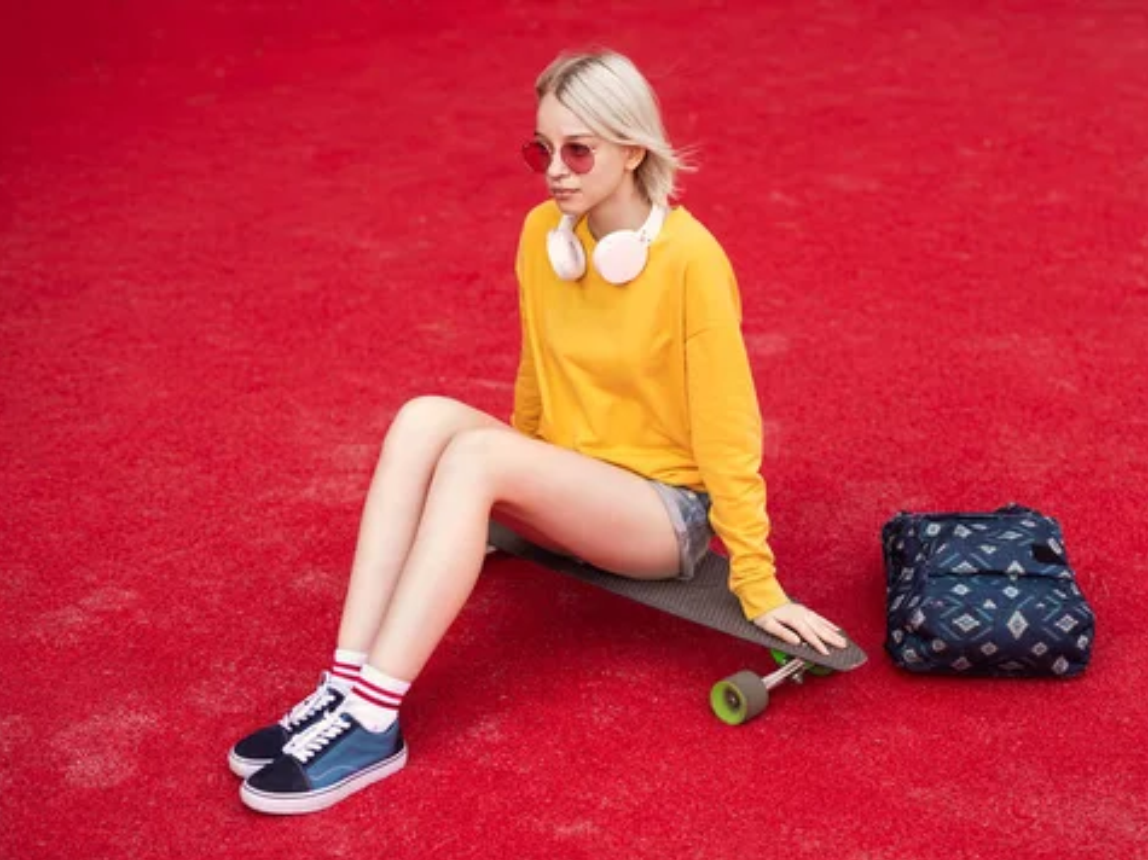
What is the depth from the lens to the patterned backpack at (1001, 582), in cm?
231.8
